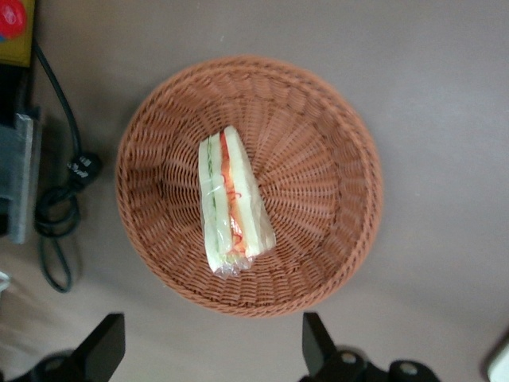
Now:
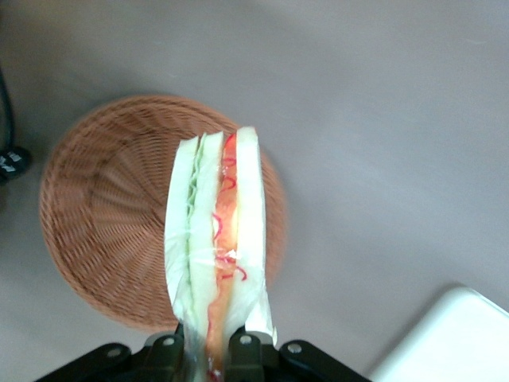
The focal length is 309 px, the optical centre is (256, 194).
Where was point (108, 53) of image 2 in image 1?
[150, 32]
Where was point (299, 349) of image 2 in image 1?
on the gripper
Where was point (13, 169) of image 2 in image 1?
[87, 174]
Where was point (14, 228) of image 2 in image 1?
[100, 232]
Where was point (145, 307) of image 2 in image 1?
[237, 291]
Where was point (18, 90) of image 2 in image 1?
[76, 94]
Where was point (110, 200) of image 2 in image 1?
[182, 187]
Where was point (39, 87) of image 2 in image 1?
[93, 87]
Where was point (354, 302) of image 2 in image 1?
[472, 255]
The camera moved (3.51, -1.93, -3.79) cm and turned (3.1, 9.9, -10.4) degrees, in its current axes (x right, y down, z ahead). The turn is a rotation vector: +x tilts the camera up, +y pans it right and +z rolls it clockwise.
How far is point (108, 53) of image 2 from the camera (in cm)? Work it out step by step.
Same point in image 1: (150, 32)
Lens distortion: small
Corrected for the turn = (150, 32) rotated by (-3.1, -9.9, 10.4) degrees = (122, 21)
Disparity in y = 21 - 53 = -32 px
Pixels from centre = 21 - 194 = -173 px
Depth = (focal length * move down - pixels from centre * move ahead) / disparity = (309 * (-1.93) - (-173) * (-3.79)) / (-32) = (-596.37 - 655.67) / (-32) = -1252.04 / (-32) = 39.1 cm
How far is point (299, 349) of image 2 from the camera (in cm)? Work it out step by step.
Same point in image 1: it moves with the camera, so can't triangulate
Estimated depth: about 10.7 cm
